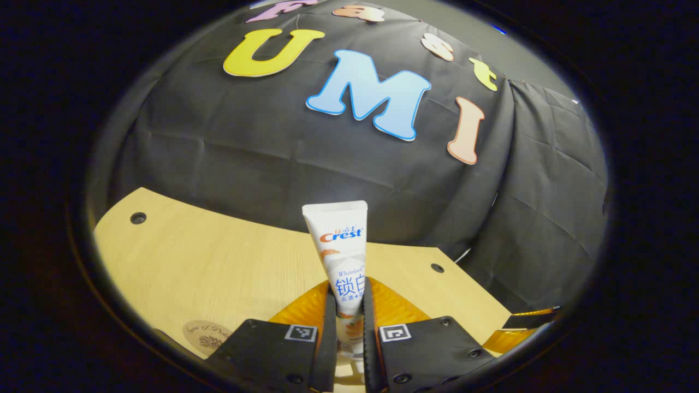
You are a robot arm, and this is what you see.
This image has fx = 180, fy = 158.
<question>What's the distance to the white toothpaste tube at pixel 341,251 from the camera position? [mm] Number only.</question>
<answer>88</answer>
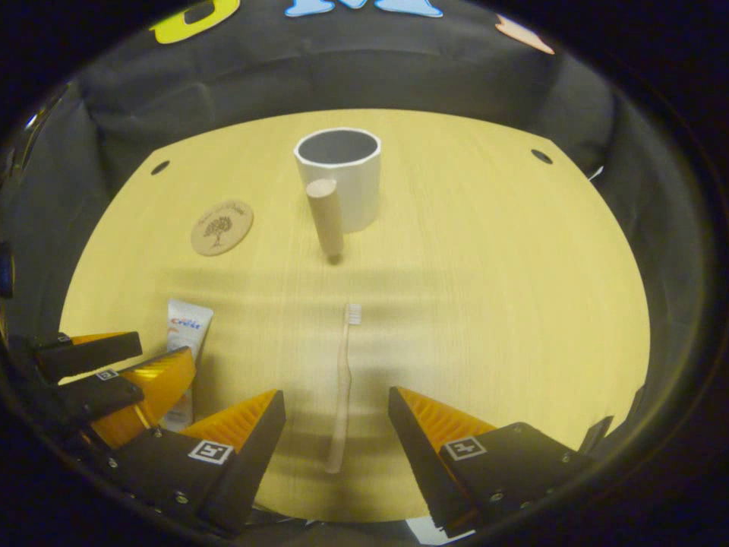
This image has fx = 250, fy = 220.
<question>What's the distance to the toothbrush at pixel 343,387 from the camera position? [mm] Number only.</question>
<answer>182</answer>
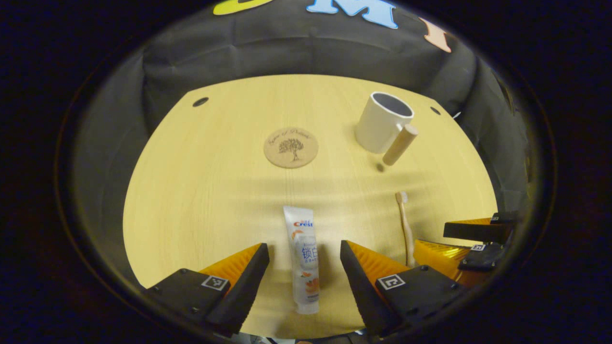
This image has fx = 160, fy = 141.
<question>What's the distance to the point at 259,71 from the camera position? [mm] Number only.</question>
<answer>553</answer>
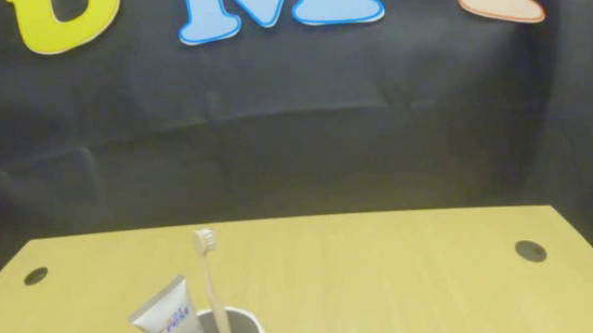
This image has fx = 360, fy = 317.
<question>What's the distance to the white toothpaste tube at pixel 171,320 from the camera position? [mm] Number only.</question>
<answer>193</answer>
